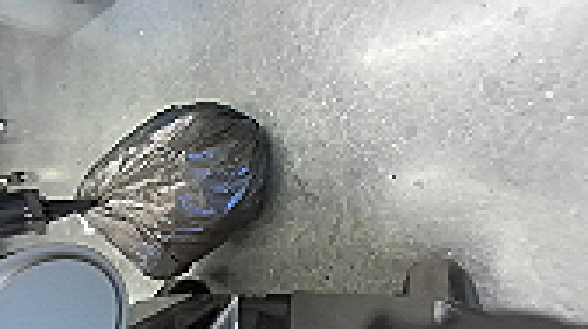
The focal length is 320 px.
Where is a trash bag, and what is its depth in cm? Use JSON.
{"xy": [187, 194], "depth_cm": 53.0}
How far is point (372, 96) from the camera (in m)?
0.546
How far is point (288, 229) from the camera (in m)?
0.645
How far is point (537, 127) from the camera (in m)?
0.423
